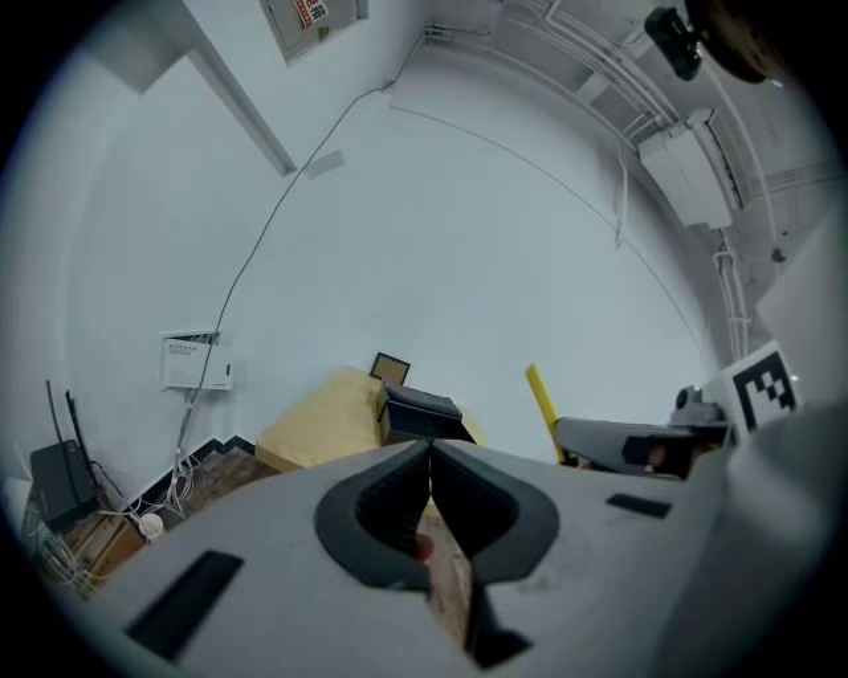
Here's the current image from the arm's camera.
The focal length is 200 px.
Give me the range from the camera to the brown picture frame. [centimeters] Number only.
84.2
